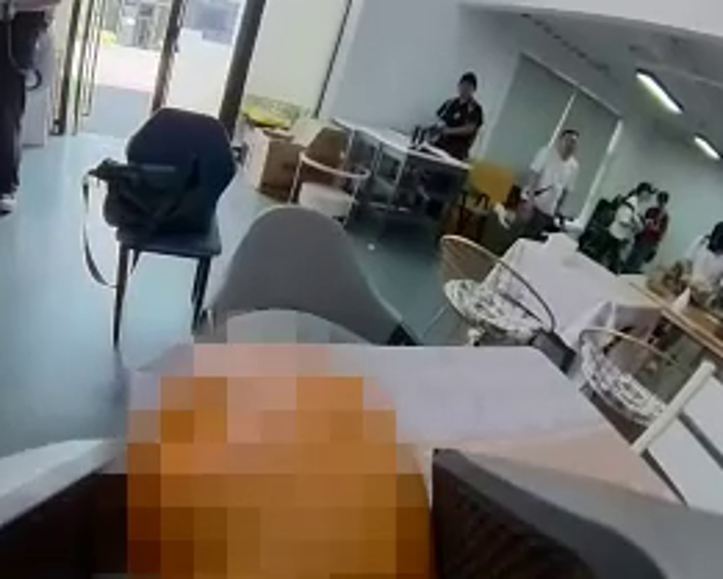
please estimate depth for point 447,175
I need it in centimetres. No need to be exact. I'd say 360 centimetres.
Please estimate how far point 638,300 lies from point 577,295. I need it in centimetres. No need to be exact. Straight line: 40 centimetres.
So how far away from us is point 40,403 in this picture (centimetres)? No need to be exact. Roughly 107 centimetres from the viewpoint.
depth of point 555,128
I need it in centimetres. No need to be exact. The camera is 549 centimetres from point 555,128.
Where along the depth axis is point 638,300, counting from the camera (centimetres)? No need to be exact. Maybe 195 centimetres.
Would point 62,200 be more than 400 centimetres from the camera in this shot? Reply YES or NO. NO
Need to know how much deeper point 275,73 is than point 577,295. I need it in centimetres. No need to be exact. It's 201 centimetres deeper.
